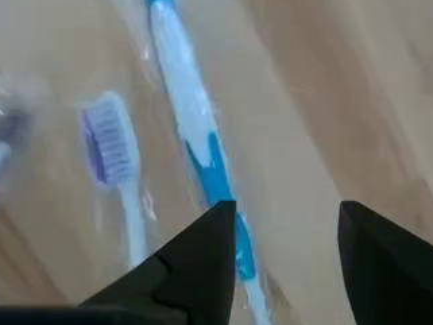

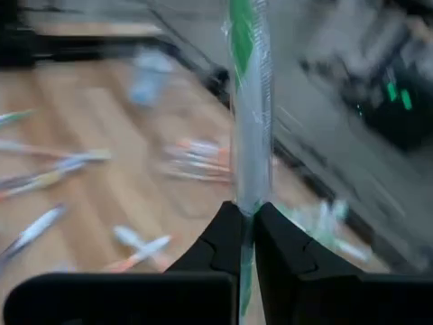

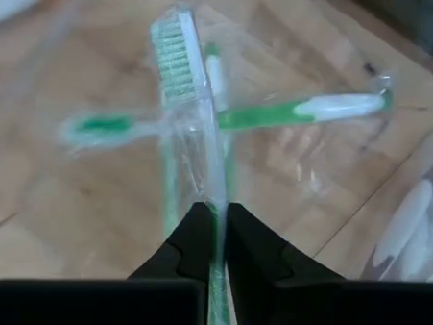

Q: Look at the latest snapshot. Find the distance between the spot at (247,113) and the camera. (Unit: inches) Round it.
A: 8
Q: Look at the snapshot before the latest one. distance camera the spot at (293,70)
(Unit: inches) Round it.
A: 128
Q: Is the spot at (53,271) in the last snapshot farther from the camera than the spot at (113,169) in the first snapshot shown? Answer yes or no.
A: yes
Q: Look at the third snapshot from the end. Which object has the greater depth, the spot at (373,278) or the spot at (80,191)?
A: spot at (80,191)
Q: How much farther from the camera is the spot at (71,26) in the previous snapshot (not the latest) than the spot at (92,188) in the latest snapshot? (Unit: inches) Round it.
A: 20
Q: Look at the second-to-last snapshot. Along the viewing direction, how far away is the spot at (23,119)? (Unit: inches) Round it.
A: 18
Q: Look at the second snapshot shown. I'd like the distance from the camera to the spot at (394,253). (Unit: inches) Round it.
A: 19
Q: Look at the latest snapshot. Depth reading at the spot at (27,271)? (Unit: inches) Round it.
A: 8
